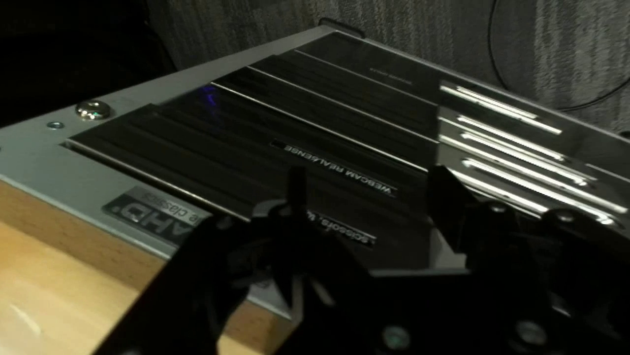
<question>i need the depth for pixel (306,22)
Report lengths in m. Leave out the unit.</question>
<answer>1.060</answer>
